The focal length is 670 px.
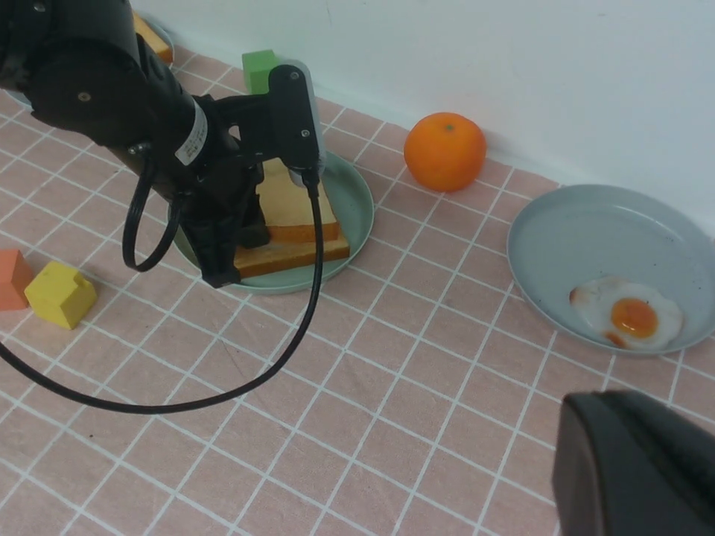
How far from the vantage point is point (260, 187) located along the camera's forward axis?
592mm

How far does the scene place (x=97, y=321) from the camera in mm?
557

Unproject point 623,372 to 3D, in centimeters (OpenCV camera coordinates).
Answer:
(21.3, 8.4, 54.8)

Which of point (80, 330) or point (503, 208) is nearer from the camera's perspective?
point (80, 330)

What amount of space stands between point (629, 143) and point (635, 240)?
0.089 metres

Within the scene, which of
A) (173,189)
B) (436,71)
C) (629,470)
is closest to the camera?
(629,470)

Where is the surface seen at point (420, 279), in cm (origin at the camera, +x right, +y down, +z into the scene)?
(5.6, 1.0, 60.0)

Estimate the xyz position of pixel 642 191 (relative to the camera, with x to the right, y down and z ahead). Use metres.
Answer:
(0.275, -0.074, 0.666)

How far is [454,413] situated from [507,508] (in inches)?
3.05

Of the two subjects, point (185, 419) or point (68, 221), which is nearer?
point (185, 419)

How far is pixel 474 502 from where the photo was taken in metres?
0.473

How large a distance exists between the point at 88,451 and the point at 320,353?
0.615 feet

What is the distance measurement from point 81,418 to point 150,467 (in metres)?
0.068

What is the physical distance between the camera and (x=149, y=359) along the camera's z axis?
53.5 centimetres

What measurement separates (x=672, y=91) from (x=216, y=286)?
0.411 metres

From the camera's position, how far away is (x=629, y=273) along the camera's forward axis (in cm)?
61.1

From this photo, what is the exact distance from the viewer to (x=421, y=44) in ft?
2.184

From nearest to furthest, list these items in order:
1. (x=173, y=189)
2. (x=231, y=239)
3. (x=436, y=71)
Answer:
(x=173, y=189) < (x=231, y=239) < (x=436, y=71)

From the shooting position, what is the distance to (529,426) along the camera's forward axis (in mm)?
513

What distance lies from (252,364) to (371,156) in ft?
0.891

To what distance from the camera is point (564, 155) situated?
2.224 ft

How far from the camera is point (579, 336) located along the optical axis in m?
0.552
